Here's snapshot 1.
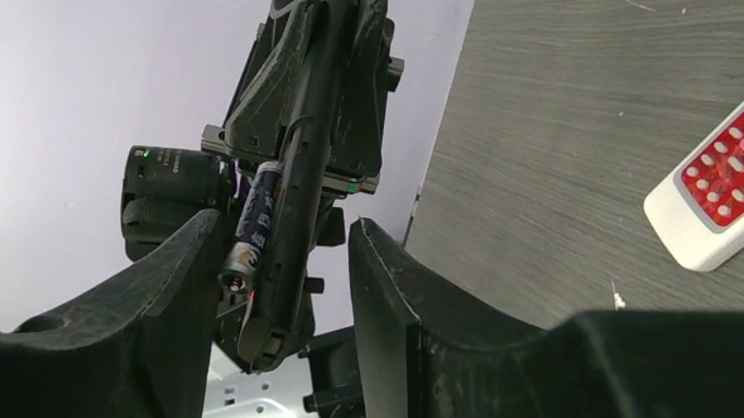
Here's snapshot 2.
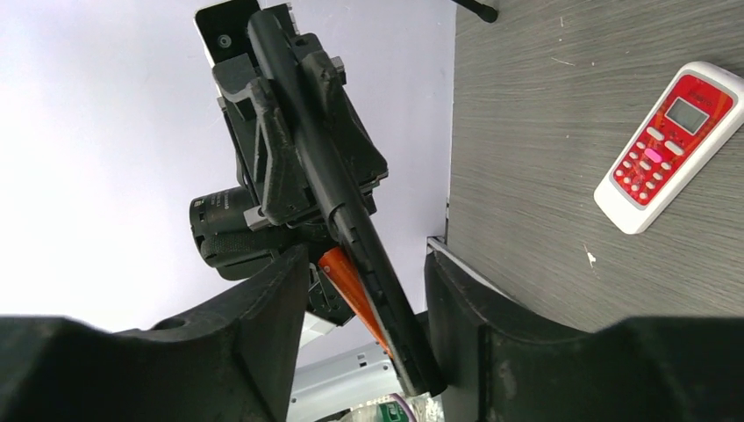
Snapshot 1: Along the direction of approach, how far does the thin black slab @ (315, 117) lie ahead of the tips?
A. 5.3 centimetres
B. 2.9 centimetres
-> B.
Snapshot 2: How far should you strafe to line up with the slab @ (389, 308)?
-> right: 0.8 centimetres
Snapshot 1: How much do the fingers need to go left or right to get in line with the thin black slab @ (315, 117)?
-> right: 0.8 centimetres
